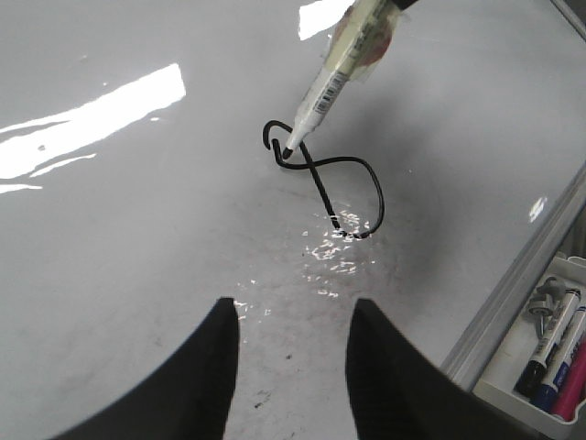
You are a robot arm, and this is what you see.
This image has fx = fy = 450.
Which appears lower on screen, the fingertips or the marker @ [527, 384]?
the marker @ [527, 384]
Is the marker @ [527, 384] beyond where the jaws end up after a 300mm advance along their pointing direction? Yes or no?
no
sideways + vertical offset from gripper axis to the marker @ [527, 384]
21.6cm right, then 22.8cm down
